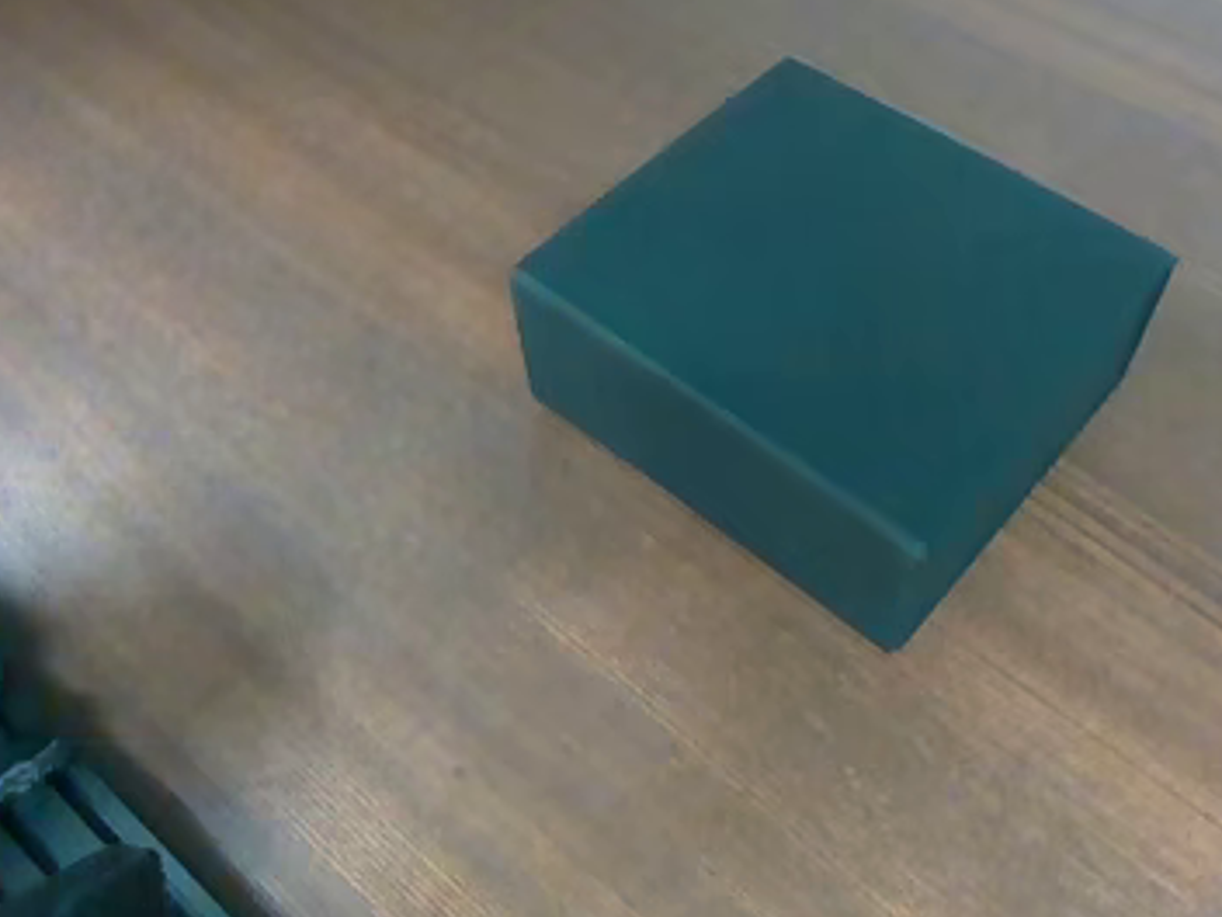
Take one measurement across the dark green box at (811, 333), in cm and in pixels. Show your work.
Physical span ≈ 19.5 cm
Endpoints: (690, 503), (951, 140)
Span in pixels = √((951 − 690)² + (503 − 140)²) = 447 px
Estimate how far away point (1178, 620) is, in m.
0.460
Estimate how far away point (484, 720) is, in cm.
44.1
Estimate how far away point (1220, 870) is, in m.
0.406
